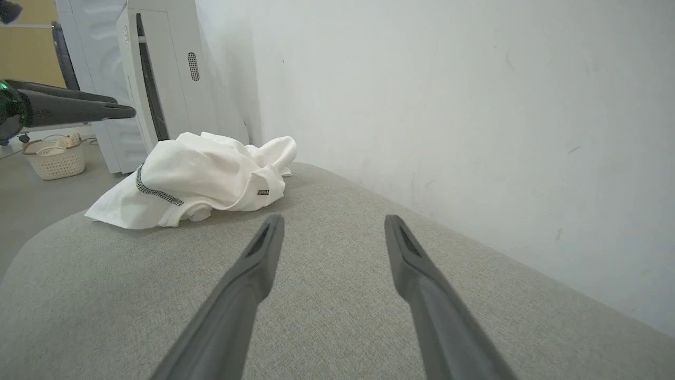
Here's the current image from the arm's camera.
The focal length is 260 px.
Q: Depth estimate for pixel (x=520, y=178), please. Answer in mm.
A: roughly 409 mm
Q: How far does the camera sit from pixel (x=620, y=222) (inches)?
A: roughly 12.9 in
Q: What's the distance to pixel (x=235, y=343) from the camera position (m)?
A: roughly 0.066 m
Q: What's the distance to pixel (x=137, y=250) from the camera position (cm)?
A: roughly 28.9 cm
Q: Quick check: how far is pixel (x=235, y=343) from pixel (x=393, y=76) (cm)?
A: roughly 56.3 cm
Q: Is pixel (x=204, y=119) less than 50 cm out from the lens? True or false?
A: false
